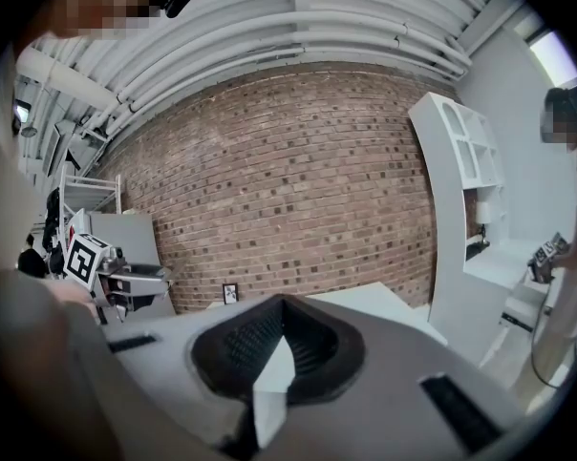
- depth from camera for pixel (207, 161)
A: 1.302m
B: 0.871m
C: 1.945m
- B
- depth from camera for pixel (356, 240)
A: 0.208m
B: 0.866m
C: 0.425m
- B
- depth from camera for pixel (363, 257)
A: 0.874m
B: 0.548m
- A
